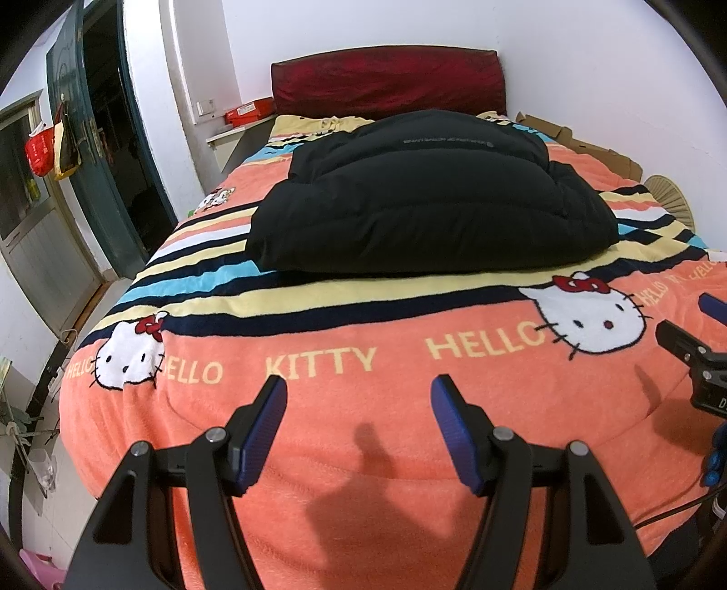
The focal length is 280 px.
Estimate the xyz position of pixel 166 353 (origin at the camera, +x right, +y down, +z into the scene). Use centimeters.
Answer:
(-22.0, 5.4, 25.8)

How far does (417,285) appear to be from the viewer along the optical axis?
303 mm

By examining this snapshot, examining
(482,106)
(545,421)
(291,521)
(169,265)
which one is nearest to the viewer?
(291,521)

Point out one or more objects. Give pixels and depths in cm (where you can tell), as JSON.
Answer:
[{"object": "red box", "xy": [248, 114], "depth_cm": 126.0}, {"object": "black puffer jacket", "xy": [423, 200], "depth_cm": 27.0}, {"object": "open door", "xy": [100, 150]}, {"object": "dark red headboard", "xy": [386, 82], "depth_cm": 126.3}, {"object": "orange blanket", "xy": [364, 454], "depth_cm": 16.4}]

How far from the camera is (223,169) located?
4.352 feet

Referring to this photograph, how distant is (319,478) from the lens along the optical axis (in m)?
0.148

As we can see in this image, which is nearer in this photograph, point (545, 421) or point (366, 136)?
point (545, 421)

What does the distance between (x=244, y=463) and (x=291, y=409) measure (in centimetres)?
14.1

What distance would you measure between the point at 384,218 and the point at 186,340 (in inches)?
10.14

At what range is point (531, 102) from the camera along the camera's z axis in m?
1.047

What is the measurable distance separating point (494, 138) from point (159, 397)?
1.742 ft

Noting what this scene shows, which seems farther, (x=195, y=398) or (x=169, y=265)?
(x=169, y=265)

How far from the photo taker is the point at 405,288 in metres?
0.300

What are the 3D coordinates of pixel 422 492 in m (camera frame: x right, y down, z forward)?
(0.035, 0.105, 0.129)

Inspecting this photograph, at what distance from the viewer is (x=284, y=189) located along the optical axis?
320 mm

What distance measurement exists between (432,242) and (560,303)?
0.157 metres

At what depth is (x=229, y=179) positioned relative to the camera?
89.5 centimetres

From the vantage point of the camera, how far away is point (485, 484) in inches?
2.24
